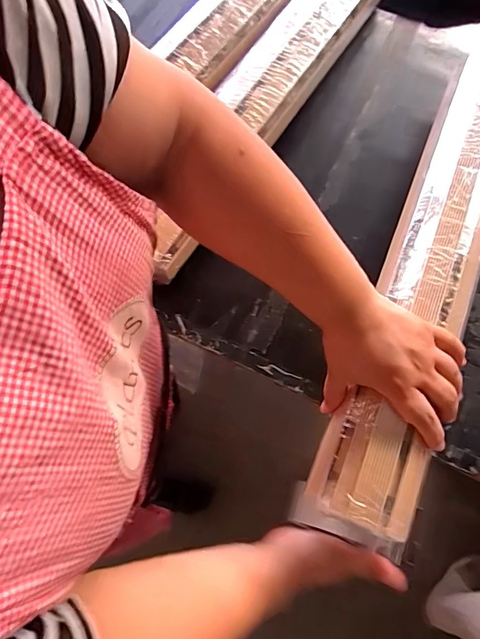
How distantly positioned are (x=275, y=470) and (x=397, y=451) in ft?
2.725

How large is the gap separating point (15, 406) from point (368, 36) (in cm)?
74.1

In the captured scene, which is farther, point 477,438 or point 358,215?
point 358,215

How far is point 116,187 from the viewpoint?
0.851 ft

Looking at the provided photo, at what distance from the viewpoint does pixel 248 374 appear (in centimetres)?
122.1

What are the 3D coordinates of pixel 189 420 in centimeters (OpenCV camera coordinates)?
(-14.8, 29.7, 123.3)

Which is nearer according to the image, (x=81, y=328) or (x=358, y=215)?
(x=81, y=328)

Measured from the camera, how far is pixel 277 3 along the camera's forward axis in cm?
57.8

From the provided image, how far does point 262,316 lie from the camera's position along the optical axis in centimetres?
50.3

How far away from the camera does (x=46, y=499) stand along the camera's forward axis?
22.0 centimetres

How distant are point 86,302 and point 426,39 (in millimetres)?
724

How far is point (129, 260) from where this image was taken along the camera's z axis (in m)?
0.288

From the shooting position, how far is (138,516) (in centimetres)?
71.5

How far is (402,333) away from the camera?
1.228ft

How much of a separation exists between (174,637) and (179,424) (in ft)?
2.956

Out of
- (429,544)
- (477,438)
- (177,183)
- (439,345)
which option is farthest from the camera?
(429,544)

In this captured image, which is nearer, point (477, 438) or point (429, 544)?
point (477, 438)

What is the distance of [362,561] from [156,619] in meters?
0.195

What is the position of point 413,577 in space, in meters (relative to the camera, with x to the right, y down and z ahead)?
(0.495, 0.734, 1.184)

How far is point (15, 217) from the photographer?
0.196m

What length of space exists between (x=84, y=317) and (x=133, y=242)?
0.074 m

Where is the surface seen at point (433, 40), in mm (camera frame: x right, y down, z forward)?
(311, -449, 653)

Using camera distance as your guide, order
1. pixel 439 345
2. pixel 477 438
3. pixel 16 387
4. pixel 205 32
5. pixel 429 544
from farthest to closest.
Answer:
pixel 429 544
pixel 205 32
pixel 477 438
pixel 439 345
pixel 16 387
